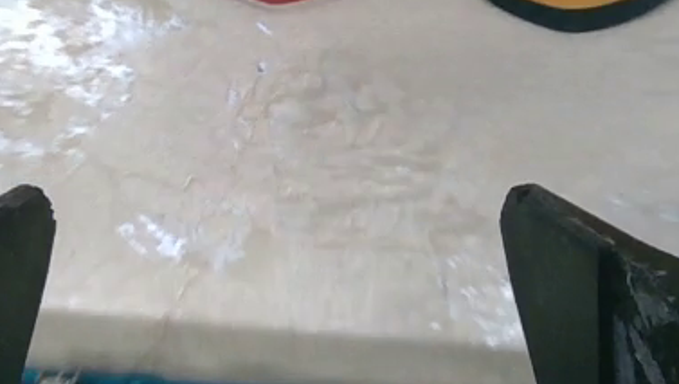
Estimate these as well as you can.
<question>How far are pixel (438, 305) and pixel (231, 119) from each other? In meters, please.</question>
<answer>My estimate is 0.098 m.</answer>
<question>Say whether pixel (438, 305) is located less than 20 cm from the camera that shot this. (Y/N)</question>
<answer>N.</answer>
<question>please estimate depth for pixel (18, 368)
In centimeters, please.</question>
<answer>About 13.1 cm from the camera.</answer>
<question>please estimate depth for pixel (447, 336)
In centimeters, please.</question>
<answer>28.7 cm from the camera.</answer>
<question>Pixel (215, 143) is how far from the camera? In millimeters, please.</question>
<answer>The camera is 268 mm from pixel (215, 143).</answer>
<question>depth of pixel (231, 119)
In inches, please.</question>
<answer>Around 10.5 in.</answer>
